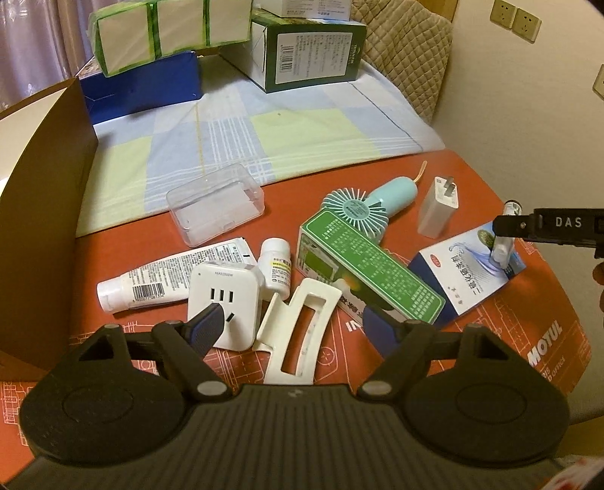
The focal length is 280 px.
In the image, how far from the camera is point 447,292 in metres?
0.193

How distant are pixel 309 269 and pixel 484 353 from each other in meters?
0.161

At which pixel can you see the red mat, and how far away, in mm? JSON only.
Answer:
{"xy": [473, 196], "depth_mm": 328}

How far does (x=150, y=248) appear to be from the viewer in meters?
0.243

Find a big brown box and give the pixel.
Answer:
[42,210]

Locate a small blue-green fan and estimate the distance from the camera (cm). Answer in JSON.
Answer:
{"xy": [362, 207], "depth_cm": 24.7}

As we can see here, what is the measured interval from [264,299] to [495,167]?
0.877m

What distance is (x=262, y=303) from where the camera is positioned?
203mm

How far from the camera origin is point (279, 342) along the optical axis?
177 millimetres

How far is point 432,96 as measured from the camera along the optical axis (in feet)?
2.490

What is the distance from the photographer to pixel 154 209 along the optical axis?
26.7cm

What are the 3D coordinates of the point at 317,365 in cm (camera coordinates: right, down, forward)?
(1.7, 9.4, 19.4)

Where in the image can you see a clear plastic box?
(214, 207)

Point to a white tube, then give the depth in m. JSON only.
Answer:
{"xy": [170, 275], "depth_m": 0.215}

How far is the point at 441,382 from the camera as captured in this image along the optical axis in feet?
0.184

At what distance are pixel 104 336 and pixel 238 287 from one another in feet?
0.353

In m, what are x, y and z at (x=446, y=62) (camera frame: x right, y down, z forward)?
(0.479, -0.561, 0.670)

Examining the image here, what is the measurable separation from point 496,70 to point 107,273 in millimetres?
1013

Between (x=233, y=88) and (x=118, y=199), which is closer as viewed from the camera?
(x=118, y=199)

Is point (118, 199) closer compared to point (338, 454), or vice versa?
point (338, 454)

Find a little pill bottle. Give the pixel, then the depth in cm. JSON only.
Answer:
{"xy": [277, 264], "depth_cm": 21.5}

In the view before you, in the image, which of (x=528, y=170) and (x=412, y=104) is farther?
(x=412, y=104)

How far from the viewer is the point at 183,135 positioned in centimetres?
34.3
